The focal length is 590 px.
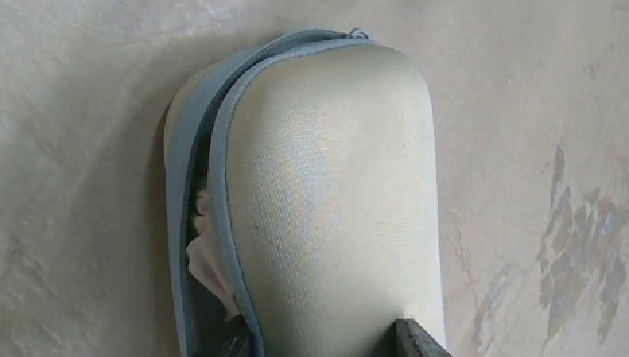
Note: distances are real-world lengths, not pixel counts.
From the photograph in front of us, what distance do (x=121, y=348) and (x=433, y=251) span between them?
0.288ft

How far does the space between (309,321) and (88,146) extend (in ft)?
0.23

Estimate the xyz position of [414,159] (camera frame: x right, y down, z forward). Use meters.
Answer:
(0.023, -0.004, 0.137)

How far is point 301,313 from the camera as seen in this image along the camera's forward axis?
12.1 centimetres

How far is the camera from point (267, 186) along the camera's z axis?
0.12 m

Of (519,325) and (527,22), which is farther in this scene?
(519,325)

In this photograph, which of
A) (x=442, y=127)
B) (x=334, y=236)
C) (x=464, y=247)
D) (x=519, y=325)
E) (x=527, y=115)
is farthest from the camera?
(x=519, y=325)

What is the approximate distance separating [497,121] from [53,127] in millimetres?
197

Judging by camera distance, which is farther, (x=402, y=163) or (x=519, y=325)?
(x=519, y=325)

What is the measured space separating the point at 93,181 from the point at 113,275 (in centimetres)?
2.6

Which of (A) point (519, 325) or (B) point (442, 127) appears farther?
(A) point (519, 325)

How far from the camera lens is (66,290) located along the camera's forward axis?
5.85 inches

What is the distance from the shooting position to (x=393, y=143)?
0.13m

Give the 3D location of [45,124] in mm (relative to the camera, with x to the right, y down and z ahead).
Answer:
(-63, -13, 139)

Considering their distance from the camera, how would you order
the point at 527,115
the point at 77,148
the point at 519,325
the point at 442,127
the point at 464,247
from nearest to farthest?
the point at 77,148 < the point at 442,127 < the point at 464,247 < the point at 527,115 < the point at 519,325

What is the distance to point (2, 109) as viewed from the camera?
0.13 metres

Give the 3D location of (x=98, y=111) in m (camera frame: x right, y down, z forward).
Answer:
(-0.053, -0.017, 0.147)

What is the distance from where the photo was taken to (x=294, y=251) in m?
0.12

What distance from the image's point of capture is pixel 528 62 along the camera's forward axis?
28.1cm

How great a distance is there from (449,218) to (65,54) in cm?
17.2

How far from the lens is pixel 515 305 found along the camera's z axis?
309 millimetres

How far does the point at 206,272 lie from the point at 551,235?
24.9 centimetres

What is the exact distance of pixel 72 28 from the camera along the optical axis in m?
0.14
